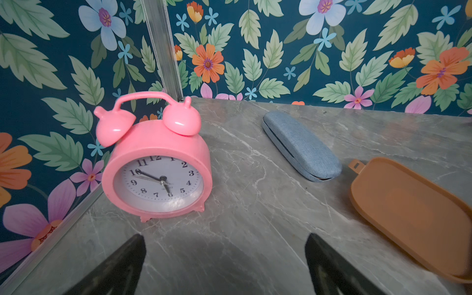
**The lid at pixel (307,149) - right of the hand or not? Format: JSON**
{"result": true}

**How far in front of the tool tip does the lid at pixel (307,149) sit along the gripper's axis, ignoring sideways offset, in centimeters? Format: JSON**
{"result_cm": 15.6}

